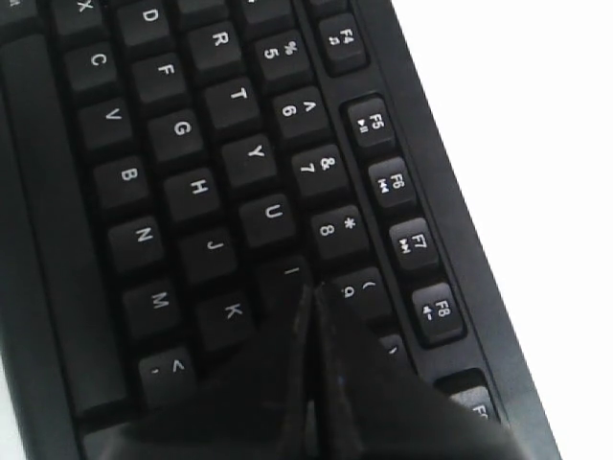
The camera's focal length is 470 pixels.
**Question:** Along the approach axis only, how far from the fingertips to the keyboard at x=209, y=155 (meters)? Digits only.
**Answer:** 0.040

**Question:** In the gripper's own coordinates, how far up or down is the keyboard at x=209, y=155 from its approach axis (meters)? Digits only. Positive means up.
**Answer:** 0.039

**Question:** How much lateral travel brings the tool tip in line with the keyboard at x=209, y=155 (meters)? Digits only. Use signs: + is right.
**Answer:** -0.030

